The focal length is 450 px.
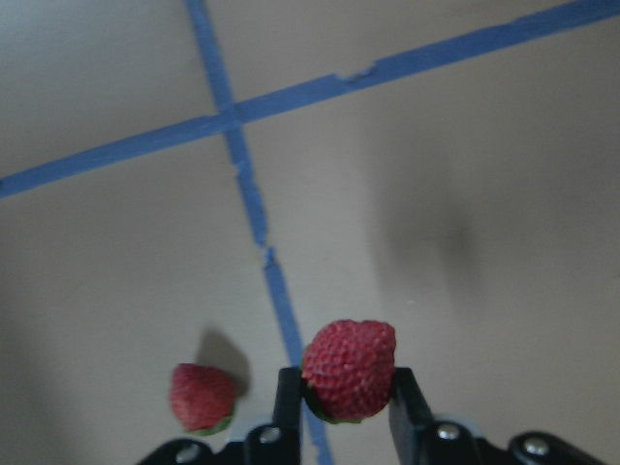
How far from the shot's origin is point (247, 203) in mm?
216

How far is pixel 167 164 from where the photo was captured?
22.0cm

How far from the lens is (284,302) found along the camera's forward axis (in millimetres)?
223

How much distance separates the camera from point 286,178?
0.211m

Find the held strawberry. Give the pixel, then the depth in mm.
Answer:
(349,368), 135 mm

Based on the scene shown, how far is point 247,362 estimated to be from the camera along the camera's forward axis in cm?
23.4

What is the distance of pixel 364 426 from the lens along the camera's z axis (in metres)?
0.229

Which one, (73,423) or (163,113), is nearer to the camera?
(163,113)

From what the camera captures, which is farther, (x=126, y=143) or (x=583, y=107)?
(x=126, y=143)

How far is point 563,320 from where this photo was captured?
20.0 centimetres

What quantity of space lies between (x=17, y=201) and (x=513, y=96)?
0.251 m

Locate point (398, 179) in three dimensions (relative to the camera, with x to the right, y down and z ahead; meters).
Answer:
(0.039, -0.024, 0.201)

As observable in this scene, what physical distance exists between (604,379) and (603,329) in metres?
0.024

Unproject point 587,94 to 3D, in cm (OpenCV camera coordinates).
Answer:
(11.1, -5.6, 18.0)

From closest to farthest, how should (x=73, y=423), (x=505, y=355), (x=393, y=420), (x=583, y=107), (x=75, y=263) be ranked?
1. (x=393, y=420)
2. (x=583, y=107)
3. (x=505, y=355)
4. (x=75, y=263)
5. (x=73, y=423)

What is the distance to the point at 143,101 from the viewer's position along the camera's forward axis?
216 mm

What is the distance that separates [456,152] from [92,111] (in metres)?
0.175

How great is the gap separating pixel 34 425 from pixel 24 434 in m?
0.011
